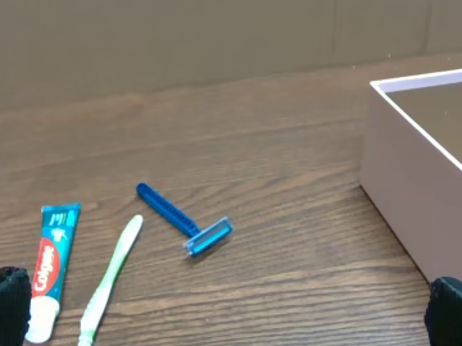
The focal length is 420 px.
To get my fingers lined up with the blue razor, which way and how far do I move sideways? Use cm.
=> Left by 1.5cm.
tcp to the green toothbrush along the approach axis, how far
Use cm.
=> Approx. 12.8cm.
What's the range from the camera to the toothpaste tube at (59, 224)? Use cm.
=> Approx. 35.7cm.
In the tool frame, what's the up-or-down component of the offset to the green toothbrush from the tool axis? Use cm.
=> Down by 15.9cm.
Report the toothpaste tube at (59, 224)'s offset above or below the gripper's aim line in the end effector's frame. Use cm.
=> Down by 14.6cm.
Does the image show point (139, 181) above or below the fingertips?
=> Above.
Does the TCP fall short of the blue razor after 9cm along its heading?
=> Yes.
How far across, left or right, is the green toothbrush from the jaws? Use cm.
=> Left by 9.2cm.
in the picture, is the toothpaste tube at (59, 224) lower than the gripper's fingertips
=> No.
